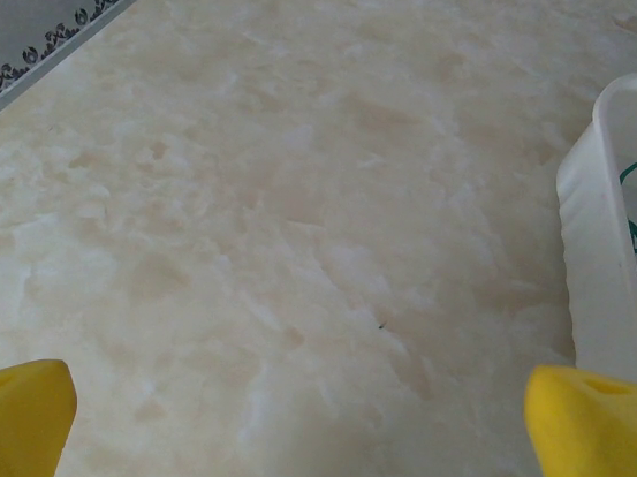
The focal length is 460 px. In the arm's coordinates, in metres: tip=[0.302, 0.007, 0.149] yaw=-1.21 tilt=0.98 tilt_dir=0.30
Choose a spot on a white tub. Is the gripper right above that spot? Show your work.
White tub: at (597, 251)
Going straight down, the gripper lands at: (270, 439)
Gap right in the image ≈ 0.155 m
Gap up in the image ≈ 0.082 m
Image right, in the arm's axes = (cos(yaw), sin(yaw)) = (cos(-1.21), sin(-1.21)) = (0.353, -0.936)
Image up, in the arm's axes = (-sin(yaw), cos(yaw)) = (0.936, 0.353)
Move = gap right × image right + gap up × image up = 0.155 × (0.353, -0.936) + 0.082 × (0.936, 0.353) = (0.131, -0.116) m
New position = tip + move = (0.302, 0.007) + (0.131, -0.116) = (0.433, -0.109) m
Length of the move = √(0.131² + (-0.116)²) = 0.175 m
Lined up (within 0.02 m)? 0.175 ≥ 0.02, so no
